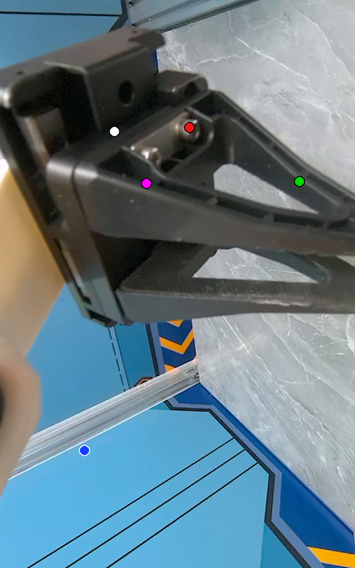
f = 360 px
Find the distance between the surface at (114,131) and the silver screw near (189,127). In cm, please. 2 cm.
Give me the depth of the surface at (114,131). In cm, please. 12 cm.
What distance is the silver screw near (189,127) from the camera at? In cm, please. 12 cm.
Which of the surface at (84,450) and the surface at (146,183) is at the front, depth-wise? The surface at (146,183).
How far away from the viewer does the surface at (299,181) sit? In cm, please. 11 cm.
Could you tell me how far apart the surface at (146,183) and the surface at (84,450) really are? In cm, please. 82 cm.
